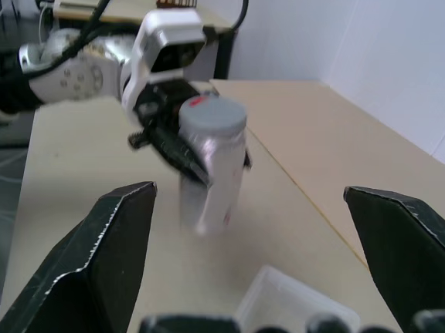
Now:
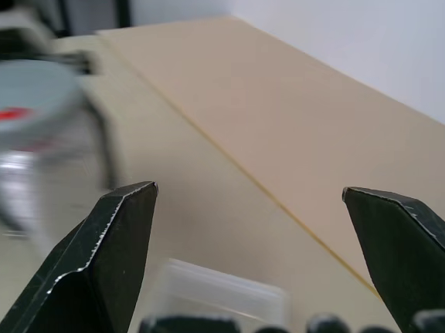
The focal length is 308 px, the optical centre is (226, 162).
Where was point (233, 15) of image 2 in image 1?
[323, 81]
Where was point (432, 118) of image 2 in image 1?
out of view
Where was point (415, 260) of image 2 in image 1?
on the gripper
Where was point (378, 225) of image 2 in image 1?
on the gripper
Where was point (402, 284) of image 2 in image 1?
on the gripper
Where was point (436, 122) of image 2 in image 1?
out of view
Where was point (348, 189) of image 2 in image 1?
on the gripper
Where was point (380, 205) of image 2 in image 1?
on the gripper
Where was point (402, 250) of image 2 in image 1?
on the gripper
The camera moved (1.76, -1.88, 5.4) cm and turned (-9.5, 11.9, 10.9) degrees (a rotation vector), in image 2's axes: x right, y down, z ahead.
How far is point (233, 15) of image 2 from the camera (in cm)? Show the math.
Same point in image 1: (323, 81)
Lens distortion: small
Corrected for the turn = (323, 81) rotated by (9.5, -11.9, -10.9) degrees = (238, 16)
Parallax in x = 238 - 233 = 5 px, too small to triangulate
Depth ≈ 86.1 cm
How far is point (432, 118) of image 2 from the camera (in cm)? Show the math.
Same point in image 1: out of view, so can't triangulate
Depth ≈ 56.7 cm
